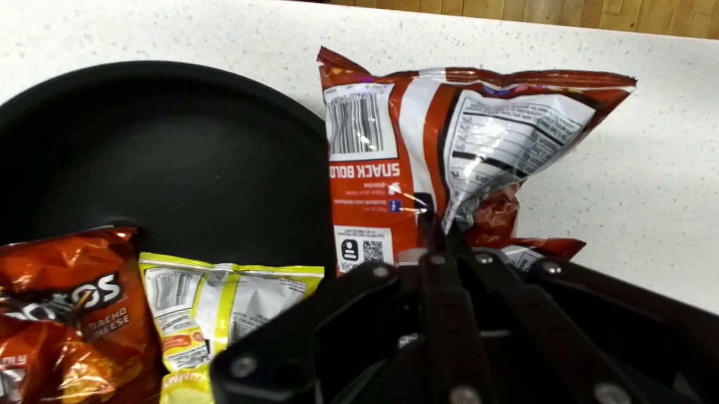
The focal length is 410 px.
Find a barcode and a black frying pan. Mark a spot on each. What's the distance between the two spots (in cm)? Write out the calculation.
Barcode: pixel (171, 282), depth ≈ 28.0 cm
Black frying pan: pixel (160, 146), depth ≈ 28.0 cm
Difference in the image plane ≈ 9.3 cm
Depth difference = 28.0 - 28.0 = 0.0 cm
Total distance = sqrt(difference in the image plane^2 + depth difference^2) = sqrt(9.3^2 + 0.0^2) = 9.3 cm
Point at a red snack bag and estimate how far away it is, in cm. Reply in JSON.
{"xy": [442, 133], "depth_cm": 15.1}
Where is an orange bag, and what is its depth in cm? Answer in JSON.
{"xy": [78, 343], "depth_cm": 25.6}
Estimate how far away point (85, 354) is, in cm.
25.8
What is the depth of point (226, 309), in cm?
26.4
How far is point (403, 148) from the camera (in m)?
0.160
